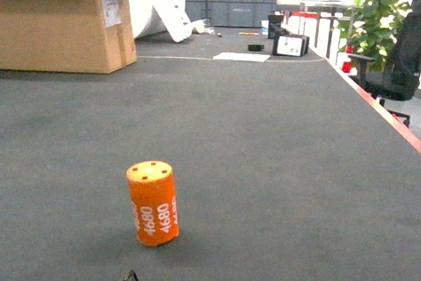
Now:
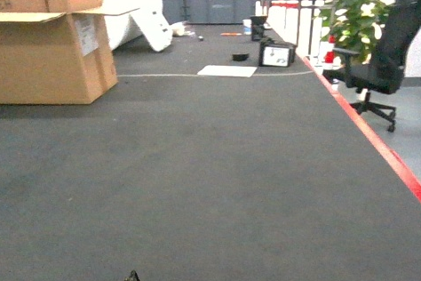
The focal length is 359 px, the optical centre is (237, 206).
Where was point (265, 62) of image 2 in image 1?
[278, 51]
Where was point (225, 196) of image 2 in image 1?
[228, 137]
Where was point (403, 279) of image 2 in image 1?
[391, 196]
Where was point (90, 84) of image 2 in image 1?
[110, 55]
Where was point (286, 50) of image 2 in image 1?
[299, 40]
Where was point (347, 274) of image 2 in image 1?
[338, 191]
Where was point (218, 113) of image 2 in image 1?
[230, 84]
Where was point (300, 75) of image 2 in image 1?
[312, 62]
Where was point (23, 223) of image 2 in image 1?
[39, 145]
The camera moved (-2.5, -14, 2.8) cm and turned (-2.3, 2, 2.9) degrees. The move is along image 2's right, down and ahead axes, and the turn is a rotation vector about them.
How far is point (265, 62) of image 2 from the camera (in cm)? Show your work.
Same point in image 1: (278, 51)
Lens distortion: small
Corrected for the turn = (278, 51) rotated by (2.3, -2, -2.9) degrees = (258, 32)
Parallax in y = 32 − 62 = -30 px
Pixels from centre = 32 − 206 = -174 px
Depth = (focal length × move down − pixels from centre × move ahead) ÷ parallax = (359 × (-14) − (-174) × 2.8) ÷ (-30) = (-5026 − (-487.2)) ÷ (-30) = -4538.8 ÷ (-30) = 151.3 cm
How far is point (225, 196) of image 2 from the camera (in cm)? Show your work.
Same point in image 1: (228, 137)
Lens distortion: small
Corrected for the turn = (228, 137) rotated by (2.3, -2, -2.9) degrees = (211, 123)
Parallax in y = 123 − 196 = -73 px
Pixels from centre = 123 − 206 = -83 px
Depth = (focal length × move down − pixels from centre × move ahead) ÷ parallax = (359 × (-14) − (-83) × 2.8) ÷ (-73) = (-5026 − (-232.4)) ÷ (-73) = -4793.6 ÷ (-73) = 65.7 cm
